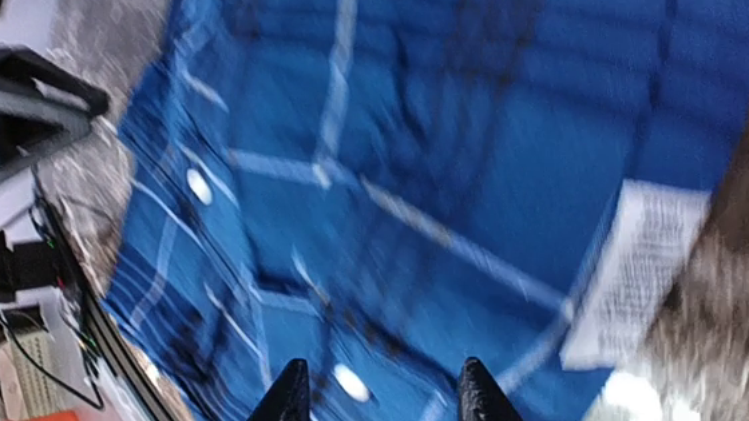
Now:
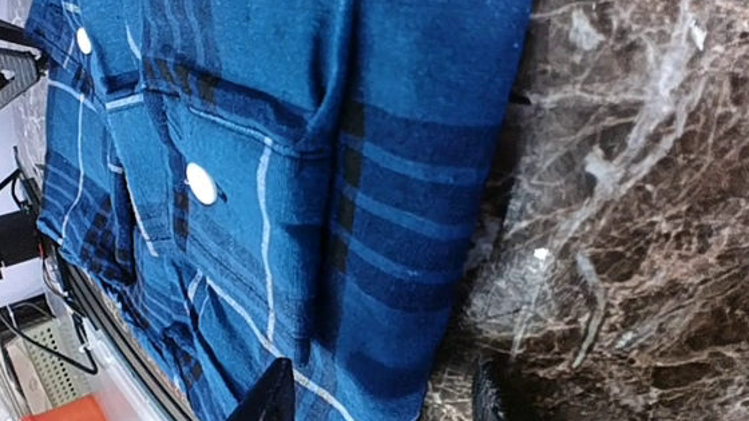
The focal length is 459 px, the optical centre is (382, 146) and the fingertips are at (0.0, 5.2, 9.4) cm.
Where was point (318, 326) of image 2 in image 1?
out of view
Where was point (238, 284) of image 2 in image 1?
out of view
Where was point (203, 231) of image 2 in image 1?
[342, 408]
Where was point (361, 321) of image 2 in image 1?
out of view
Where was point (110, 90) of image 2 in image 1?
[260, 282]
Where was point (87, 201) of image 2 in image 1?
[168, 305]
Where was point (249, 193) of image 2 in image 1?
[407, 412]
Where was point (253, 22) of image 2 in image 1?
[453, 339]
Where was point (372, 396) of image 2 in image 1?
out of view
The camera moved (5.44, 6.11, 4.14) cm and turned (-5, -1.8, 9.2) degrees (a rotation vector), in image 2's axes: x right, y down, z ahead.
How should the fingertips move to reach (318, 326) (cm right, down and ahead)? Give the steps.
In image 1: out of view, so can't triangulate
Depth by eye ~ 10.3 cm
Right of the camera ~ -1.5 cm
Down from the camera ~ 4.3 cm
From the fingertips = (right, down, depth) - fingertips = (-1.5, 4.3, 10.3) - (0.0, 5.2, 9.4) = (-1.5, -0.9, 0.9) cm
Between the fingers? maybe
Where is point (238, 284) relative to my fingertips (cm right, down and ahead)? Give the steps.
In image 1: out of view, so can't triangulate
Depth by eye ~ 11.4 cm
Right of the camera ~ -3.8 cm
Down from the camera ~ 3.7 cm
From the fingertips = (right, down, depth) - fingertips = (-3.8, 3.7, 11.4) - (0.0, 5.2, 9.4) = (-3.8, -1.5, 2.0) cm
Between the fingers? no
